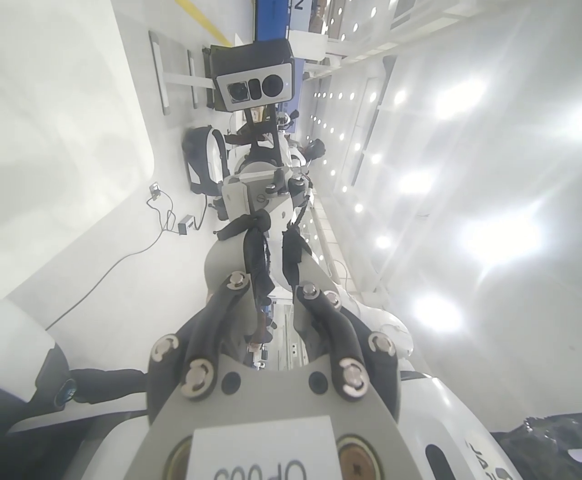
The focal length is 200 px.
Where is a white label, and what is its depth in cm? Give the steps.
Position in the image: (298, 449)
Opposite edges: (191, 447), (336, 447)
Size in pixels = 336 − 191 = 145 px
Actual size ≈ 3.3 cm
Depth = focal length × actual size ÷ size in pixels = 200 × 3.3 ÷ 145 = 4.6 cm
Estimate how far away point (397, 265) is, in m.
4.875
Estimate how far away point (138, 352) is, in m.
1.572
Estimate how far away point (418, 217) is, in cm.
436.3
